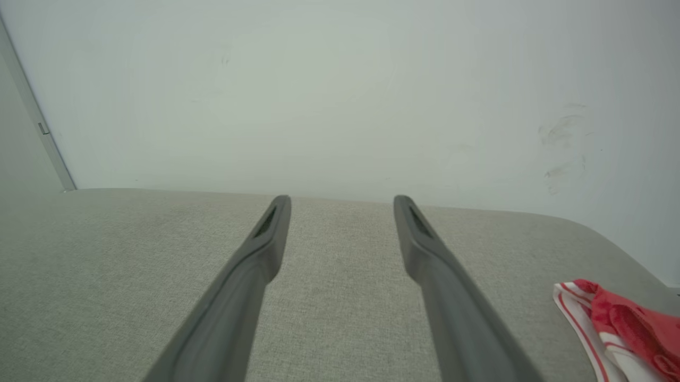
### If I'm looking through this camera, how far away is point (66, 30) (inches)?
24.5 inches

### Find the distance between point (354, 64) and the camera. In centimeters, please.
54.4 centimeters

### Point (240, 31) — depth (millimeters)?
557 millimeters

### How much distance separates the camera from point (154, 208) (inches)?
18.0 inches

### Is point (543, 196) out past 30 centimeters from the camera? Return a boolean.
true

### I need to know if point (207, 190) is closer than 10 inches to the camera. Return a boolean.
false

